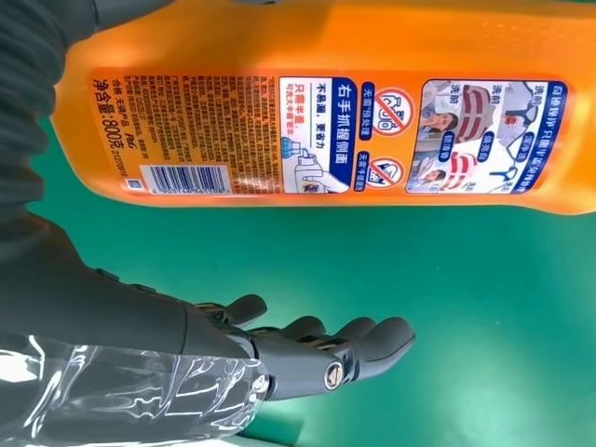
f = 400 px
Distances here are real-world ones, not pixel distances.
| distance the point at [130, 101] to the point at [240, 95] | 34 millimetres. |
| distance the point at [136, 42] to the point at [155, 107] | 19 millimetres. |
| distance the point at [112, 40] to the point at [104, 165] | 41 millimetres. |
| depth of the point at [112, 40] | 120 millimetres. |
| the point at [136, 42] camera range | 120 millimetres. |
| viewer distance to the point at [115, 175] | 144 millimetres. |
